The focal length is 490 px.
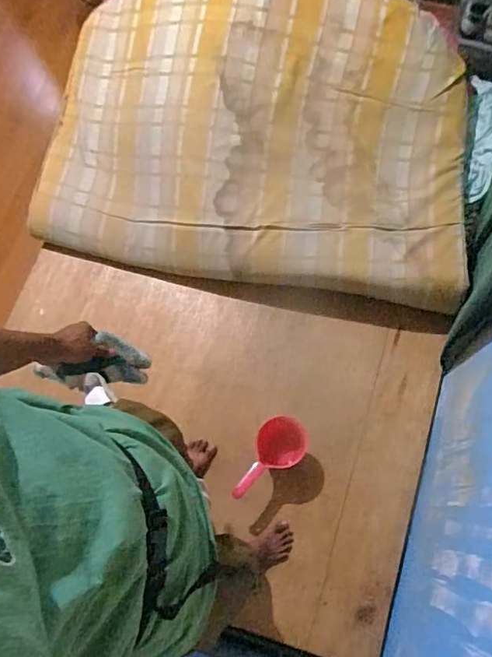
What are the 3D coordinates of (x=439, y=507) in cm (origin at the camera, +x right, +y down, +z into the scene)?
(49.8, 45.9, 119.0)

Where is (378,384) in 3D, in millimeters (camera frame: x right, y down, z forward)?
(440, 187, 1579)

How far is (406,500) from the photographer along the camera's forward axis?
1.384 metres

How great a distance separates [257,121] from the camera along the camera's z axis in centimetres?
169.3

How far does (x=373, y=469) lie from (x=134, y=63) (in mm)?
1584

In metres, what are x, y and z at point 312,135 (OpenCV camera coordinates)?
(0.228, -0.630, 1.686)

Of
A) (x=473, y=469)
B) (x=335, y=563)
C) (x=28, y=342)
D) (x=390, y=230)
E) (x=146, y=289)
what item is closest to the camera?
(x=28, y=342)

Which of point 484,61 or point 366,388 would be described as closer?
point 366,388

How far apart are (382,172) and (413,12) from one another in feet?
1.732

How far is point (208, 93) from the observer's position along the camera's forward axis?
1.678 metres

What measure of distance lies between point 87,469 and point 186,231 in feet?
4.247

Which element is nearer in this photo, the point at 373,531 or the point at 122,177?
the point at 373,531

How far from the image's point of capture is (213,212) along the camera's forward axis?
1616 mm

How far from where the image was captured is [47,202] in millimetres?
1781

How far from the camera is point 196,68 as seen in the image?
1.688 metres

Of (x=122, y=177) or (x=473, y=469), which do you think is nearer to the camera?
(x=473, y=469)

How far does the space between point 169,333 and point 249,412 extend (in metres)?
0.397

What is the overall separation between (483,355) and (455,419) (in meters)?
0.191

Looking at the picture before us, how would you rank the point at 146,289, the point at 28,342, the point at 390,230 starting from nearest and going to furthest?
the point at 28,342 → the point at 390,230 → the point at 146,289

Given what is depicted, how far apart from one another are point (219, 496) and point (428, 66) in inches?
62.19

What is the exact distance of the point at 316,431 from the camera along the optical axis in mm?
1533

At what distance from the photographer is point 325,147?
1692 millimetres

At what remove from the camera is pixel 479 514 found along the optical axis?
3.090ft
